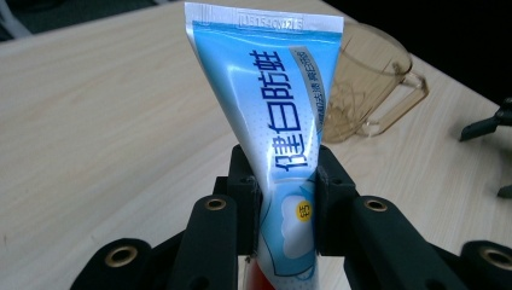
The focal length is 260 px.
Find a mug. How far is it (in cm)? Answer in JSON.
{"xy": [377, 73], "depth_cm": 21.3}
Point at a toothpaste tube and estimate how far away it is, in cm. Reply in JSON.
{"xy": [267, 51], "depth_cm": 8.8}
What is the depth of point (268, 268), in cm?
8.1
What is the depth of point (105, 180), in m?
0.211
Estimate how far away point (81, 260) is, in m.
0.175
